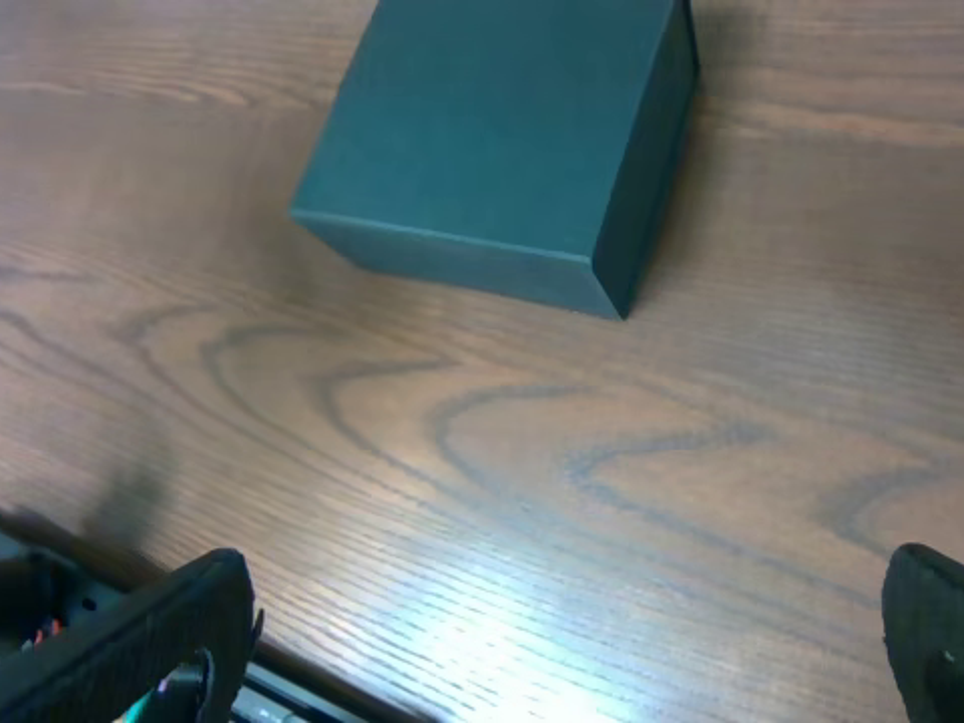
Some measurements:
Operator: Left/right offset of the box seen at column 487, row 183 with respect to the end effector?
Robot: Something like 0.040 meters left.
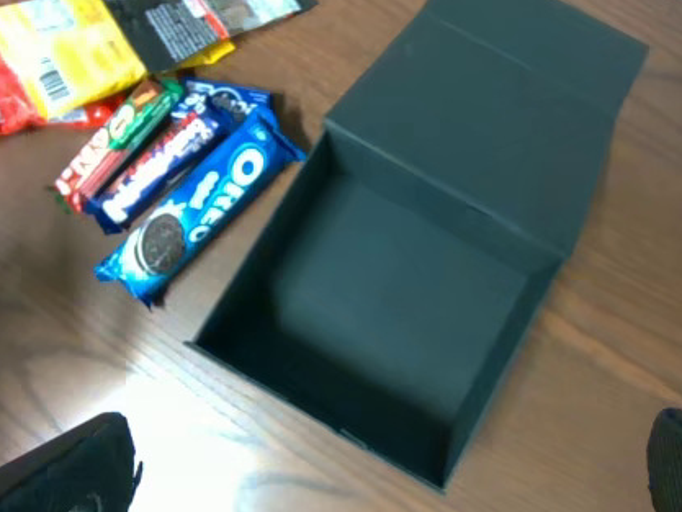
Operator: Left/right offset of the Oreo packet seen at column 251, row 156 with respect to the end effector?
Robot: Something like 0.106 meters left.
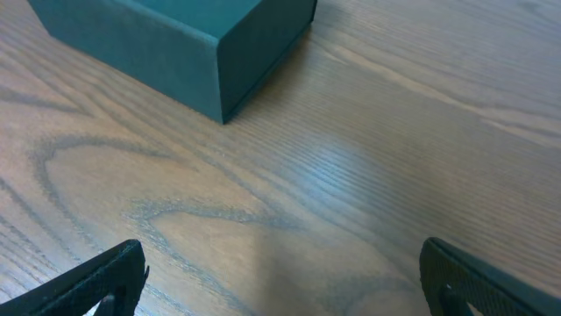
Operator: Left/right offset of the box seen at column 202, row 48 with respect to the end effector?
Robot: Something like 0.049 meters left.
